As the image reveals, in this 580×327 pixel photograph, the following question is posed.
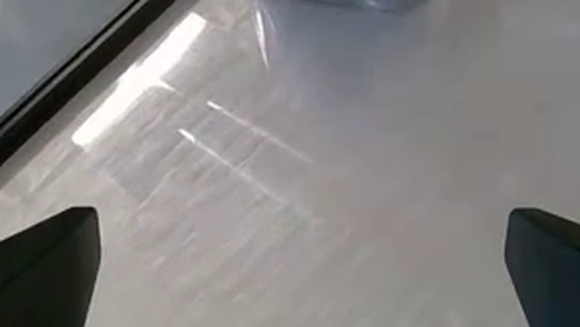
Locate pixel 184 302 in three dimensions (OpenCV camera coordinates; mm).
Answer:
(-55, 72, 327)

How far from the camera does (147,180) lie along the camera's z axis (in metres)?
0.384

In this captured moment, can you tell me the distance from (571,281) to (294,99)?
29.9cm

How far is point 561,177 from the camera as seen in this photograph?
0.302 m

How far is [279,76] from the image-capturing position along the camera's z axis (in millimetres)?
399

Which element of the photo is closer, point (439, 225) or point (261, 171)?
point (439, 225)

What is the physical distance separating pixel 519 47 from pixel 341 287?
168mm

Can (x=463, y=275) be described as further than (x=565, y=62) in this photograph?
No

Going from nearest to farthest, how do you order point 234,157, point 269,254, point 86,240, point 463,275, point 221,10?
point 86,240, point 463,275, point 269,254, point 234,157, point 221,10

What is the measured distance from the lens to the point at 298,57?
0.404m

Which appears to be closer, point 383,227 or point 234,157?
point 383,227

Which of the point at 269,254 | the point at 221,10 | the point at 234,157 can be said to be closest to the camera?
the point at 269,254

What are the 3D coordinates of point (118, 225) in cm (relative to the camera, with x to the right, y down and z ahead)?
(-10.2, 3.7, 37.1)

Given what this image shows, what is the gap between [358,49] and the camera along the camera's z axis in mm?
391

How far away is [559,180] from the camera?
301 mm

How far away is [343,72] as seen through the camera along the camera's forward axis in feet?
1.260

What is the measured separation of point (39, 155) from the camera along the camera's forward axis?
0.431 m

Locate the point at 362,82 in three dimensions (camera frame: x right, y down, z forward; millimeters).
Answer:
(43, -49, 374)

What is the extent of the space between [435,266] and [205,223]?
0.128m

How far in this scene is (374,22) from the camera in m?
0.400

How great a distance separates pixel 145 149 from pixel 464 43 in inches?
8.12

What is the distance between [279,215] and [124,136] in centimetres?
13.6

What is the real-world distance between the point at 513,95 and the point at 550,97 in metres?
0.018
